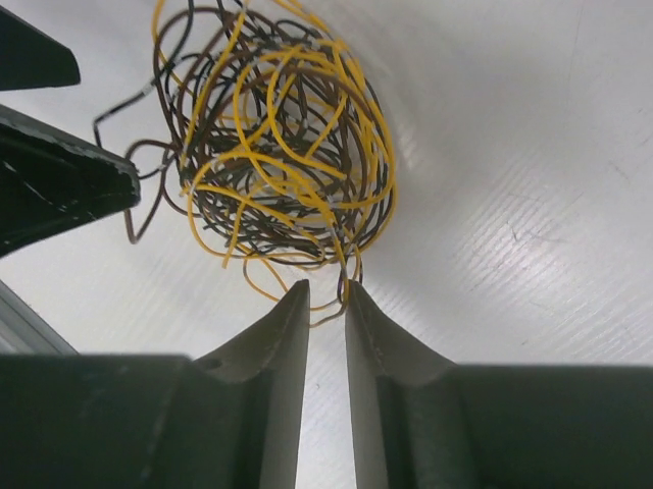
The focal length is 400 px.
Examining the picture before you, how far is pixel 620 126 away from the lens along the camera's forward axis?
14.7 cm

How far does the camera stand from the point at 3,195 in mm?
84

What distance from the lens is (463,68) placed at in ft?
0.51

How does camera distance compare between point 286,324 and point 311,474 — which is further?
point 311,474

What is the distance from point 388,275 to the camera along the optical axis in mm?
183

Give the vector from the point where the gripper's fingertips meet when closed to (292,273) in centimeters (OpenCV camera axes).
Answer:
(-1.6, -0.6, 4.6)

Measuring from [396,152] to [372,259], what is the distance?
49 millimetres

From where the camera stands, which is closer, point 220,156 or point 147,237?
point 220,156

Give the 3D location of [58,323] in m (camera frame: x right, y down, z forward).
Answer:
(-0.168, 0.046, 0.246)

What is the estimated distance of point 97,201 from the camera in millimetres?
97

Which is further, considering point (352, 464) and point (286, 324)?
point (352, 464)

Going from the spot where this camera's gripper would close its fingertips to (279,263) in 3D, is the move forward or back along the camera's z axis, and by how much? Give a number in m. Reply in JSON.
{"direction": "forward", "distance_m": 0.045}

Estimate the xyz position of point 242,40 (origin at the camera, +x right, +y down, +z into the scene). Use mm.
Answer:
(-34, -82, 155)

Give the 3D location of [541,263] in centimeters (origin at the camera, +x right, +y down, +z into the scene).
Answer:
(8.9, 0.6, 16.5)

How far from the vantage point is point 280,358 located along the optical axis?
8.0 cm

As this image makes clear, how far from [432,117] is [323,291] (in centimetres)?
9.2

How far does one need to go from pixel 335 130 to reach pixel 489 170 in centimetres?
6.5

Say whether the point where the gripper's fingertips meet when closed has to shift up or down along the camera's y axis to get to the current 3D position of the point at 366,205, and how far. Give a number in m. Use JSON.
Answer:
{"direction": "up", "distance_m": 0.036}

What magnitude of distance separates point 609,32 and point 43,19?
253 mm

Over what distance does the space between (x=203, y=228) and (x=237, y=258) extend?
0.02 metres

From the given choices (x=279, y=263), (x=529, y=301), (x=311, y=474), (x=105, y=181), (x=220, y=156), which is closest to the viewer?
(x=105, y=181)

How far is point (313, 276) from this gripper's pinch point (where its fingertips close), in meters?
0.04

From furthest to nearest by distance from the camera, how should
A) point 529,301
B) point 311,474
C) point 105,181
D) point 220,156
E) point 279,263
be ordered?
point 311,474, point 279,263, point 529,301, point 220,156, point 105,181

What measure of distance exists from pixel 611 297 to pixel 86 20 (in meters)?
0.27

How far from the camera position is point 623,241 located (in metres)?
0.15

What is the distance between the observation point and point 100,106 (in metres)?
0.20

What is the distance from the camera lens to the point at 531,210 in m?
0.16
